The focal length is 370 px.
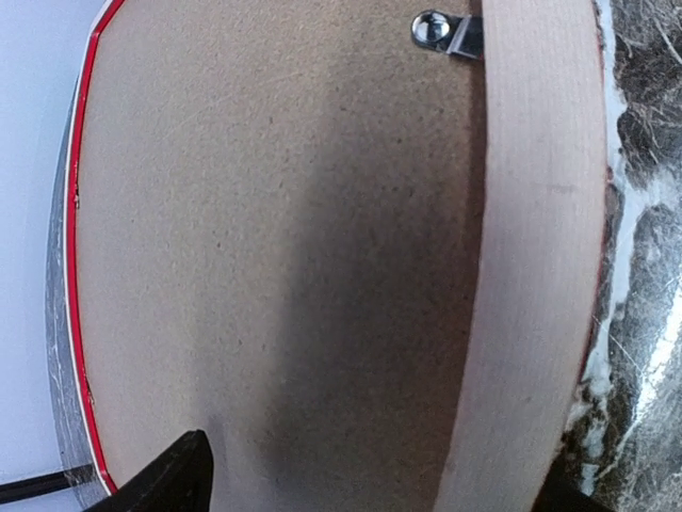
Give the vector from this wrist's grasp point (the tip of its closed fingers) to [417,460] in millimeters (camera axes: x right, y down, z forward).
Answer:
(22, 4, -1)

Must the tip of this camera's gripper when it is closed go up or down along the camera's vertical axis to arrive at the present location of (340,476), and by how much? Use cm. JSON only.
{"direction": "down", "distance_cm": 1.9}

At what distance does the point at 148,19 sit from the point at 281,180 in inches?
7.07

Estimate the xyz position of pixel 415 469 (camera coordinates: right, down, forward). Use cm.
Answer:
(2.4, 6.1, 9.1)

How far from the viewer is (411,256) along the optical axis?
0.094 m

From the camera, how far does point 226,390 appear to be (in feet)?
0.456

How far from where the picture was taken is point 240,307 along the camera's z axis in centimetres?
13.4

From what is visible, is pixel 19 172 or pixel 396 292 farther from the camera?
pixel 19 172

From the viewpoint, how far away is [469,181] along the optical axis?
8.4 cm

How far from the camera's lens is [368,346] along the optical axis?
0.102m

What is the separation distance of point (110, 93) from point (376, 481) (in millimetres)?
289

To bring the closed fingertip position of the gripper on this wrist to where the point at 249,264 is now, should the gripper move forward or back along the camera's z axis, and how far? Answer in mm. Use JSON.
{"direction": "forward", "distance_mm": 38}

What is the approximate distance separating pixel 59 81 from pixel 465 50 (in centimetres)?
58.1

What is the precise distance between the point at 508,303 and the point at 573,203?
2.2 cm

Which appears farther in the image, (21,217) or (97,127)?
(21,217)

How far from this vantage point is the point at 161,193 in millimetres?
171

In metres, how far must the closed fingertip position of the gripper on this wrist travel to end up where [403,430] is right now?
0.019

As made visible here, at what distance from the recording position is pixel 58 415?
0.451 metres

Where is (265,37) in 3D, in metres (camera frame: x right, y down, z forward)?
(-0.025, -0.085, 0.123)

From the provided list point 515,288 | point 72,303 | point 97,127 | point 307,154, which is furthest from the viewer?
point 72,303

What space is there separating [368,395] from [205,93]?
0.462ft

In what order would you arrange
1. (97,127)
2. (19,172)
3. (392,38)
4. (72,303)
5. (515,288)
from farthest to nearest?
(19,172) → (72,303) → (97,127) → (392,38) → (515,288)

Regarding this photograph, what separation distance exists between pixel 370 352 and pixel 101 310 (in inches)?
8.73

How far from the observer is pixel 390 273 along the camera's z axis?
98mm

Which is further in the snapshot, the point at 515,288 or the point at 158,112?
the point at 158,112

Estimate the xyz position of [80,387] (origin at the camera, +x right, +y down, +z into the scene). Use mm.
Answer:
(-236, 122, 273)

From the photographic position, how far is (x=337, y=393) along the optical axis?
108 mm
